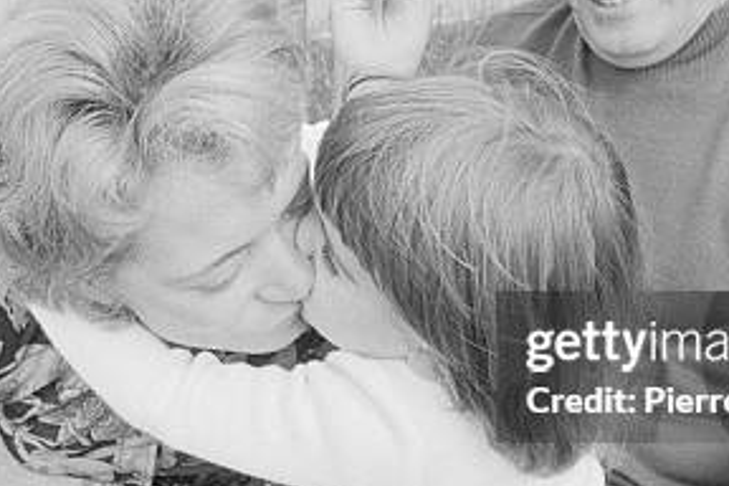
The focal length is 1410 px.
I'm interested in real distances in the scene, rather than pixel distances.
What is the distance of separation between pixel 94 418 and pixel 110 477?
10cm

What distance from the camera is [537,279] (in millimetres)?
943

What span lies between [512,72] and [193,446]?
1.20ft

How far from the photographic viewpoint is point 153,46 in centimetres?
95

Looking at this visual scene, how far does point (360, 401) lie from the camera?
1023mm

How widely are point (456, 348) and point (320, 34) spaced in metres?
1.72

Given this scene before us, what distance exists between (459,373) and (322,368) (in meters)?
0.12

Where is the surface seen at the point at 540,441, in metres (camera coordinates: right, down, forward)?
(0.13, 0.14, 1.02)

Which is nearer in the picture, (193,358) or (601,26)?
(193,358)

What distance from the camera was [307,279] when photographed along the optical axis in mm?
1044

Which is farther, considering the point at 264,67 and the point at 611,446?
the point at 611,446

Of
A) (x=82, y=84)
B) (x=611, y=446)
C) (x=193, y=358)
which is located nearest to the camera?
(x=82, y=84)

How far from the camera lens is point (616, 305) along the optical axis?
1007 mm

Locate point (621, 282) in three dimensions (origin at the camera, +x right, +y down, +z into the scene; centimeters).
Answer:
(18, 3, 100)

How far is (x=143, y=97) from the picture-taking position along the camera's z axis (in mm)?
943

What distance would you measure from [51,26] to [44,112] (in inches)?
2.3

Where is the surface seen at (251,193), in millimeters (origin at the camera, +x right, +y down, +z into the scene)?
(-78, -34, 974)

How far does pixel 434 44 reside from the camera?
2451mm

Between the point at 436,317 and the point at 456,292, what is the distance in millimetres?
29

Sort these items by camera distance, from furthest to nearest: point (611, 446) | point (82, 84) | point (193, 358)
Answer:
point (611, 446), point (193, 358), point (82, 84)

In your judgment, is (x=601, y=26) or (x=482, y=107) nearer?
(x=482, y=107)

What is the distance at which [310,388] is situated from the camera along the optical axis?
105cm

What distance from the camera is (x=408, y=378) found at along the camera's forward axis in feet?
3.36
